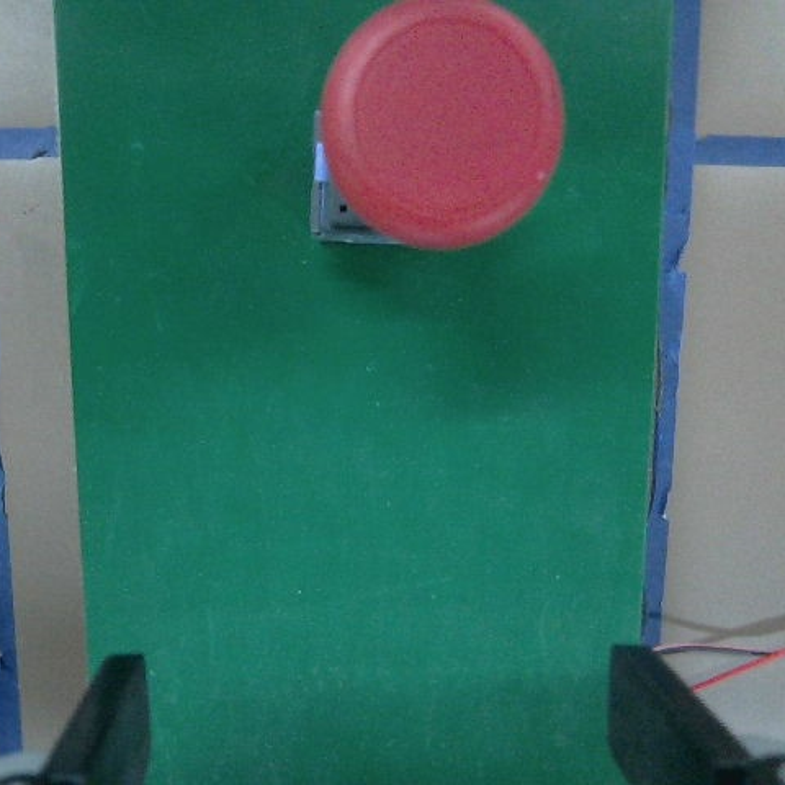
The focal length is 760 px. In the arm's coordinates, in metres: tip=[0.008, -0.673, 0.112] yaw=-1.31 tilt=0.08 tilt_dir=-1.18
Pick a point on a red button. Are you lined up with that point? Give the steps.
Red button: at (444, 121)
Spot straight below the gripper: (350, 595)
Gap right in the image ≈ 0.012 m
Gap up in the image ≈ 0.107 m
Image right, in the arm's axes = (cos(yaw), sin(yaw)) = (cos(-1.31), sin(-1.31)) = (0.258, -0.966)
Image up, in the arm's axes = (-sin(yaw), cos(yaw)) = (0.966, 0.258)
Move = gap right × image right + gap up × image up = 0.012 × (0.258, -0.966) + 0.107 × (0.966, 0.258) = (0.106, 0.016) m
Goal = tip + move = (0.008, -0.673) + (0.106, 0.016) = (0.114, -0.657) m
Length of the move = √(0.106² + 0.016²) = 0.107 m
Lined up (within 0.02 m)? 0.107 ≥ 0.02, so no
